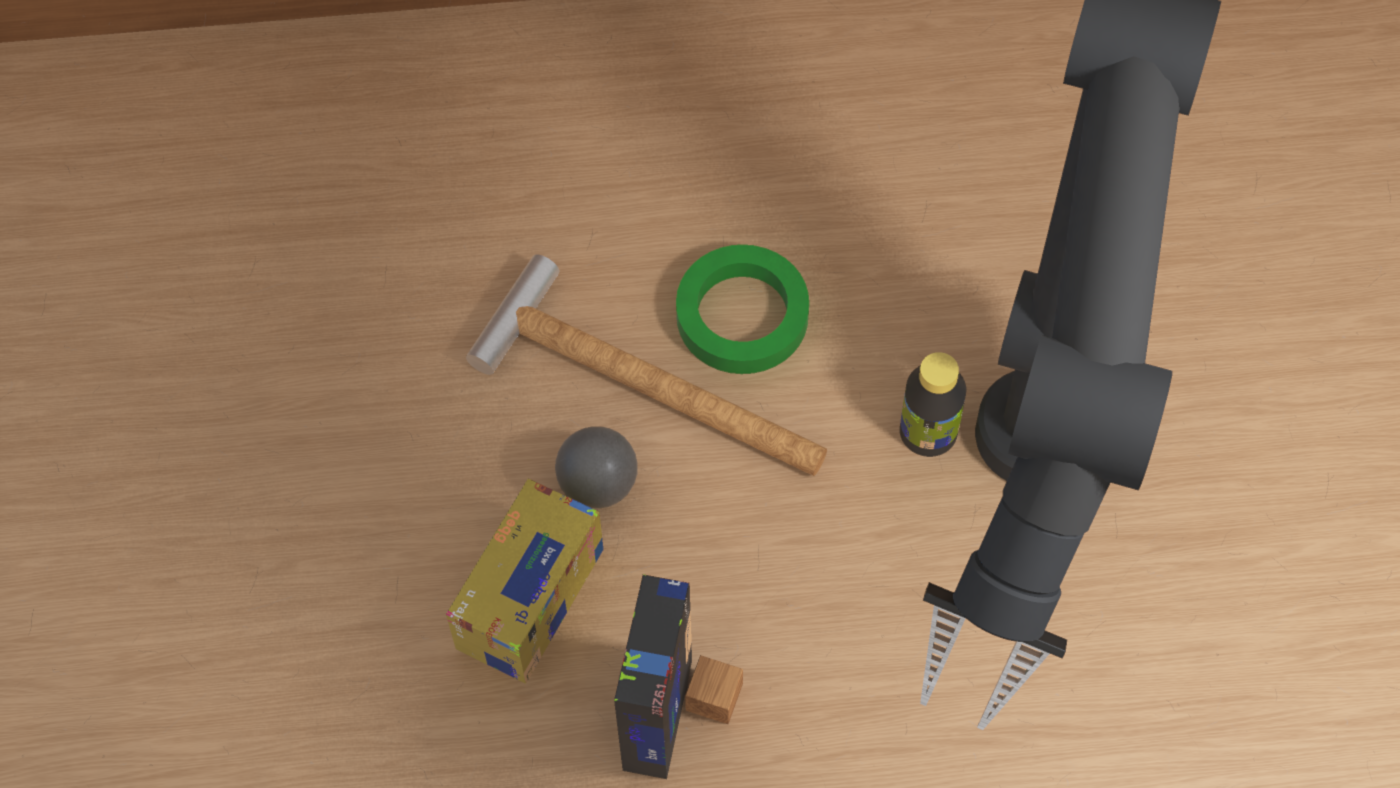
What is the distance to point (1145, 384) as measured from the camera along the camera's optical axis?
137.6cm

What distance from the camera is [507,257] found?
6.607 ft

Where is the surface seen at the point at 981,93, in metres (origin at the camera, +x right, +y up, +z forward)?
(0.252, 0.269, 2.087)

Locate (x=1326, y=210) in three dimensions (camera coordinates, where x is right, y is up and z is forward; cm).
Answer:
(54.4, 15.9, 202.9)

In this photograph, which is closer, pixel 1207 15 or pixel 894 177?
pixel 1207 15

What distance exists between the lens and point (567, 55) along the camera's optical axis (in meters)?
2.109

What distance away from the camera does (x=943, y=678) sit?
1836 mm

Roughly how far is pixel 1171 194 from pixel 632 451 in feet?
1.771

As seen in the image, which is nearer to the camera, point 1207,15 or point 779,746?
point 1207,15

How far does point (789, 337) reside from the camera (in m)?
1.948

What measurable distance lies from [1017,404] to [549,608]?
402 millimetres

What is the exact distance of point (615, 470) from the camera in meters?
1.856

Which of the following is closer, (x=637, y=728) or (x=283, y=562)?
(x=637, y=728)

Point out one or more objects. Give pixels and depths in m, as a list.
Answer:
- ball (596,467): 1.852 m

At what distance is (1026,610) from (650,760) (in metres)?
0.437

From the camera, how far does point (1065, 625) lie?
1855 millimetres

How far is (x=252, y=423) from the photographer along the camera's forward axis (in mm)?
1943

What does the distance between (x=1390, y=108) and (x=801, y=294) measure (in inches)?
22.28
